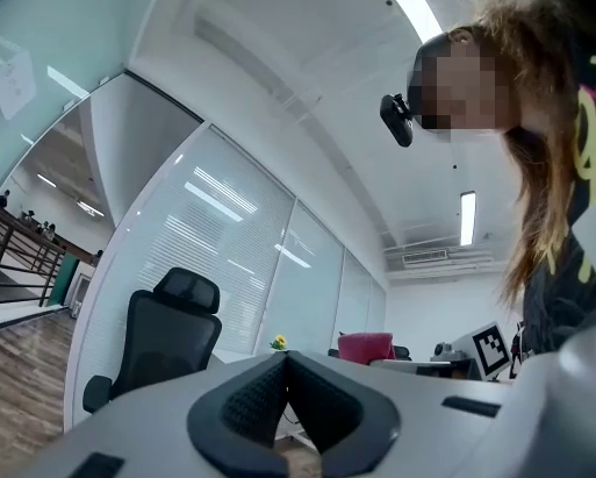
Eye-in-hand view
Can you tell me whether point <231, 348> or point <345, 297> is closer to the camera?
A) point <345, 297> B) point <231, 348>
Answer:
B) point <231, 348>
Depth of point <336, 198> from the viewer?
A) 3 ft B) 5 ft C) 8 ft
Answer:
C) 8 ft
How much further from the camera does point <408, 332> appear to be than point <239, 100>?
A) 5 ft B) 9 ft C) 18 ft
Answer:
A) 5 ft
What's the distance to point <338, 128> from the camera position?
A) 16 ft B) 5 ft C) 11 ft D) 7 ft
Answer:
D) 7 ft
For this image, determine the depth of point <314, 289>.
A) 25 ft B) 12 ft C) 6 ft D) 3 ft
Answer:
C) 6 ft
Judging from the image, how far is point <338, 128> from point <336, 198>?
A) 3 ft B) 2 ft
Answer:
A) 3 ft
